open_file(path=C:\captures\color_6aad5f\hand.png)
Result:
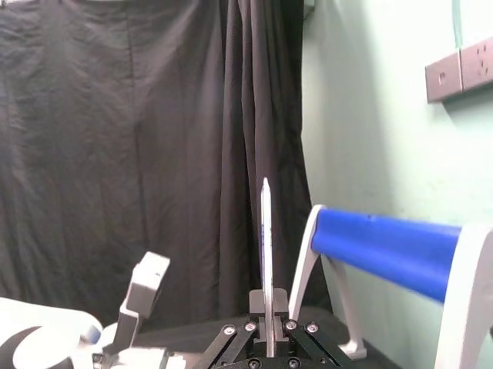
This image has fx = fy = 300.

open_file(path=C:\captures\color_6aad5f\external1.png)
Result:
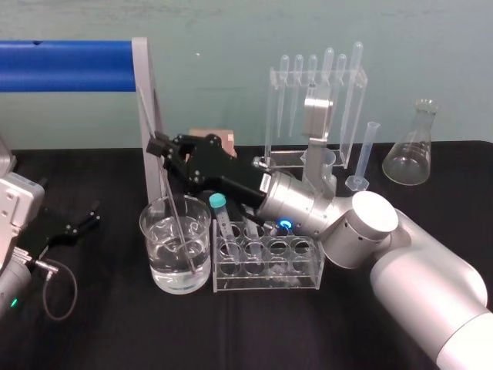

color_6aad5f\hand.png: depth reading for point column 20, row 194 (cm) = 126.5
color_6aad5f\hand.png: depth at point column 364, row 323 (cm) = 104.4
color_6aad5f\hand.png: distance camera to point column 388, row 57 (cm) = 85.6
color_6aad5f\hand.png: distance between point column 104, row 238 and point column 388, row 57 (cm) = 121.0
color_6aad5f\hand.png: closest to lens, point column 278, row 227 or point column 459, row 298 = point column 459, row 298
